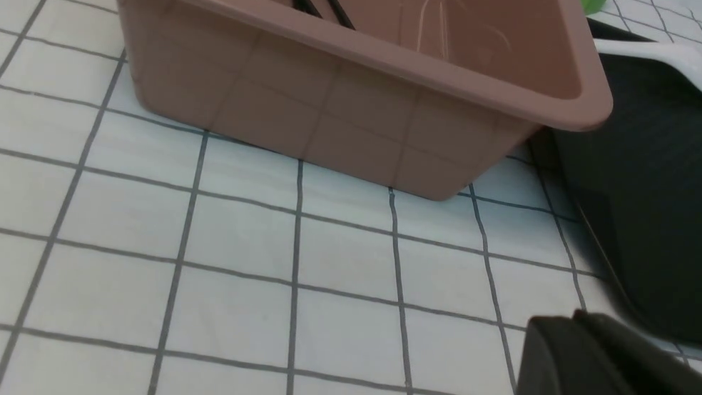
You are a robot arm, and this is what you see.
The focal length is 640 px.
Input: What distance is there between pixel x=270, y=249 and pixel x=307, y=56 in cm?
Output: 8.3 cm
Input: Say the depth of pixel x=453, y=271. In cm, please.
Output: 30.5 cm
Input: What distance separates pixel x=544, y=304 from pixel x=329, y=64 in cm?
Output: 15.4 cm
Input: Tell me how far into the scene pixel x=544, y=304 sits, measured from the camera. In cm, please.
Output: 31.2 cm
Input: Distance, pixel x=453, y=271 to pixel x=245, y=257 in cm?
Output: 10.0 cm
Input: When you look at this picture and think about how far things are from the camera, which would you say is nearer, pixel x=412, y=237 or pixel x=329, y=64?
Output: pixel x=329, y=64
